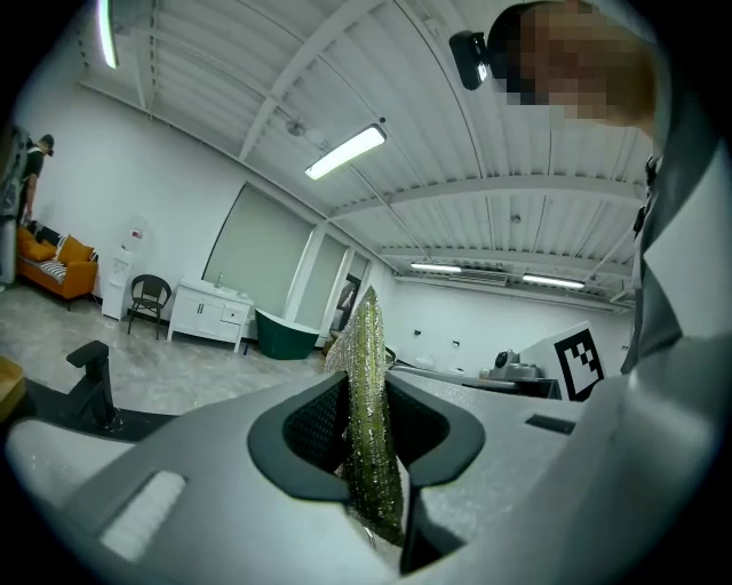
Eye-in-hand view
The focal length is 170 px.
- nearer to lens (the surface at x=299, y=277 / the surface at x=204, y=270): surface at x=204, y=270
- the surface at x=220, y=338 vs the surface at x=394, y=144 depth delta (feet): 1.3
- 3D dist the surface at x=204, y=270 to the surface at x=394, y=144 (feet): 10.2
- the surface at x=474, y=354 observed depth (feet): 12.3
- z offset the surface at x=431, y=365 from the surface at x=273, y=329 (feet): 5.1
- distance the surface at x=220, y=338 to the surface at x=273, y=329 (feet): 2.6
